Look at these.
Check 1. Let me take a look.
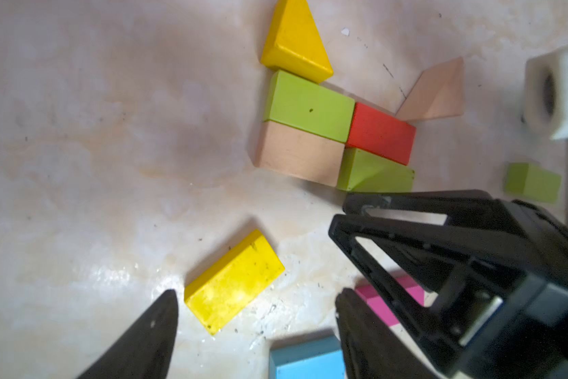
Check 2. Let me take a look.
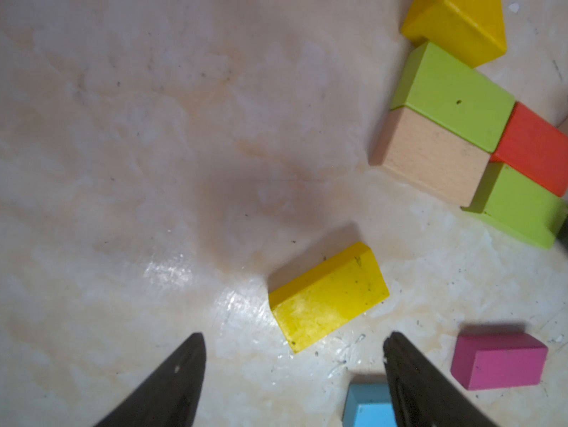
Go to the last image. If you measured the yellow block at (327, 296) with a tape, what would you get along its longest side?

~6.0 cm

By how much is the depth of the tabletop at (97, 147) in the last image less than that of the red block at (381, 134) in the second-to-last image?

6.2 cm

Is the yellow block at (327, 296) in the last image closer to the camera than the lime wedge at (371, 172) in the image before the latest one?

Yes

